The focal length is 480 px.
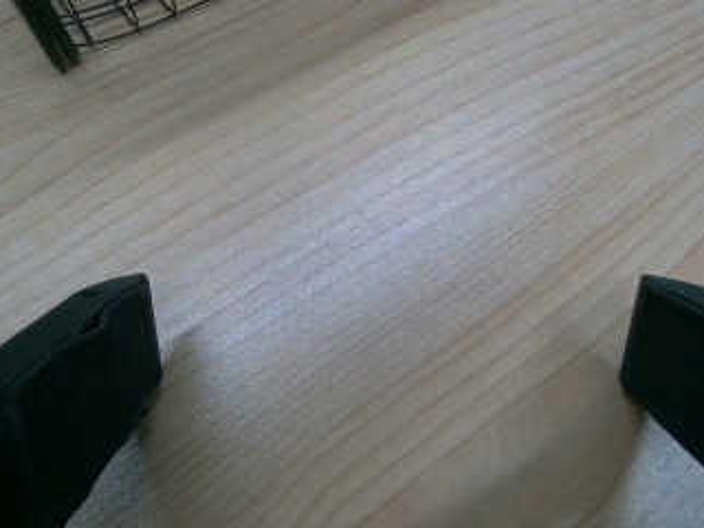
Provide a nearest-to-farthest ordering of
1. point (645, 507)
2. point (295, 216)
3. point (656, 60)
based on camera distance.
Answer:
point (645, 507) < point (295, 216) < point (656, 60)

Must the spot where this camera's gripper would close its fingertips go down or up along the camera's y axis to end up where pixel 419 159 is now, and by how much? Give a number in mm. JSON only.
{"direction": "up", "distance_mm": 34}

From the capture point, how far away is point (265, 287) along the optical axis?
10.5 centimetres

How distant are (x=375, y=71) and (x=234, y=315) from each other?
80 mm

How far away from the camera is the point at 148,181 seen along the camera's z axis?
0.117 meters

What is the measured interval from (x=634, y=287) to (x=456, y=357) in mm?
45

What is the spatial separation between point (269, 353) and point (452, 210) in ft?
0.178

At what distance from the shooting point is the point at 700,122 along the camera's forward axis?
0.423 ft

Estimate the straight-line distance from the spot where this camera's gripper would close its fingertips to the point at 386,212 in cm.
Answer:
2.0

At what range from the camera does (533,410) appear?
9.5 cm

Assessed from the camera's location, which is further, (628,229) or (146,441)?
(628,229)

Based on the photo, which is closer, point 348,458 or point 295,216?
point 348,458

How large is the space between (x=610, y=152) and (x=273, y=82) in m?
0.091

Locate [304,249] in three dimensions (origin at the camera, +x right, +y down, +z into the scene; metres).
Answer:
(-0.011, -0.003, 0.109)

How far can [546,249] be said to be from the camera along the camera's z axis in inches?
4.36

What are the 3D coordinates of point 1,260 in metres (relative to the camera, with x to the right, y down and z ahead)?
(-0.080, -0.001, 0.106)

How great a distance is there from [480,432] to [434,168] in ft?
0.207

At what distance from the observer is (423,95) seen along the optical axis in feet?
0.431

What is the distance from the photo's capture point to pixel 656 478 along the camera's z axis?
90 millimetres

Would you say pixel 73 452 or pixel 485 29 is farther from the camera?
pixel 485 29

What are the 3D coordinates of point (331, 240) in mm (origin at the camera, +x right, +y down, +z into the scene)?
(-5, -5, 111)

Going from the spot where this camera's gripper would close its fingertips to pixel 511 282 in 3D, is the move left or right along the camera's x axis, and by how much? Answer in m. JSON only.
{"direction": "right", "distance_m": 0.028}

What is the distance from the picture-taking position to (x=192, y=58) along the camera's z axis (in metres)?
0.136

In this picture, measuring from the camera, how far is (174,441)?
0.297 feet

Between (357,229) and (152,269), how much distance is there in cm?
4.7

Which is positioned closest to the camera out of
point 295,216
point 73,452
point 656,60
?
point 73,452

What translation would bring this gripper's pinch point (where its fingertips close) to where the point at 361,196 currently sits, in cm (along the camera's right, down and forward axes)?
(-0.5, -2.4, 0.2)
